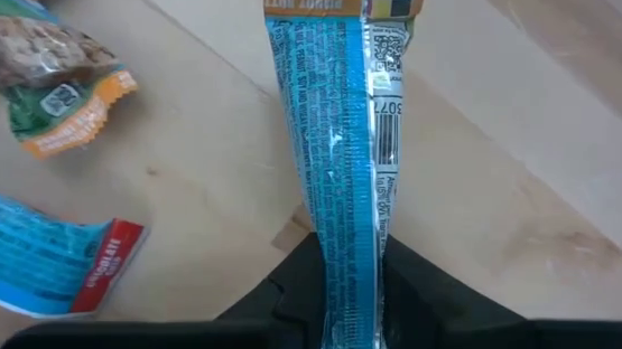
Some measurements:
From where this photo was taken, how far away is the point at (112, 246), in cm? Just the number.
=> 12
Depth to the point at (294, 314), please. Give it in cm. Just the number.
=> 6
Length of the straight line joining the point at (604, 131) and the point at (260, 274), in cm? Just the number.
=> 15
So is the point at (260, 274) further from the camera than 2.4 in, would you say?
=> yes
